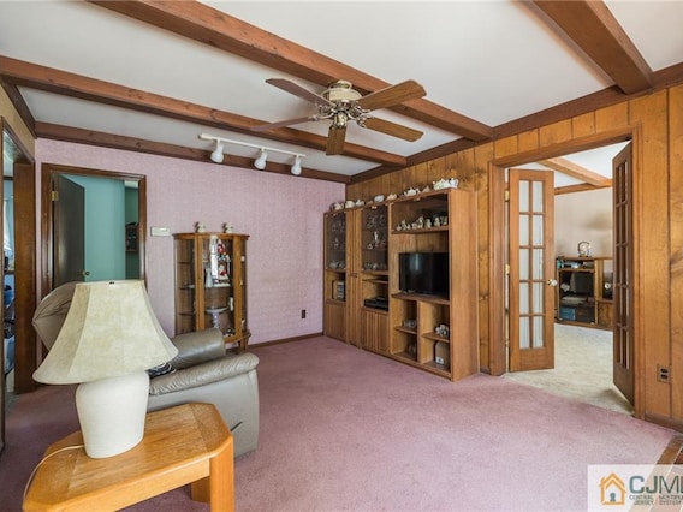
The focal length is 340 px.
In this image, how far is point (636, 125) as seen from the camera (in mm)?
2319

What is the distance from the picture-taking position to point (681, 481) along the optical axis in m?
1.71

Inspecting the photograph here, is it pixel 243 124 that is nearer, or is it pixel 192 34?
pixel 192 34

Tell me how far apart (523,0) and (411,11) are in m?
0.54

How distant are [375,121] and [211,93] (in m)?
1.26

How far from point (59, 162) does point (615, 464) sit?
499 centimetres

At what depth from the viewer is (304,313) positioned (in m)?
4.86

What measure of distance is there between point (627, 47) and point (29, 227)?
4739mm

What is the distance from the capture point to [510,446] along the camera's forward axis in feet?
6.75

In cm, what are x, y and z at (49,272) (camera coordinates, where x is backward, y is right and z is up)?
(-332, -275, -16)

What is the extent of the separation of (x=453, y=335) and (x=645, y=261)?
1.57 m

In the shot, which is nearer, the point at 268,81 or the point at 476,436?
the point at 268,81

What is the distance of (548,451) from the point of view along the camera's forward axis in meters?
1.99

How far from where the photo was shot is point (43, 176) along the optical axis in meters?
3.30

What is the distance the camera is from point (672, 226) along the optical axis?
2191 mm

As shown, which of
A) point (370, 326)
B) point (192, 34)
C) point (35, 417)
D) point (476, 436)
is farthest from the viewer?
point (370, 326)

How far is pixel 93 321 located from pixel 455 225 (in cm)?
285

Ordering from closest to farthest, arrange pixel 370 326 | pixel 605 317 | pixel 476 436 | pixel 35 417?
pixel 476 436, pixel 35 417, pixel 370 326, pixel 605 317

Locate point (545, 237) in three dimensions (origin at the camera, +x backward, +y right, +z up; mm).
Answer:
(-3548, 2215, 201)

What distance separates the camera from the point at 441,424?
2.34m

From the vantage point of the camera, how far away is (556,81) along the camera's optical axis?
2.33 meters

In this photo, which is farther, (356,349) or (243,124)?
(356,349)

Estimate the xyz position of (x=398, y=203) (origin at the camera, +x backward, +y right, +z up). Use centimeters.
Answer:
(-388, 67, 61)
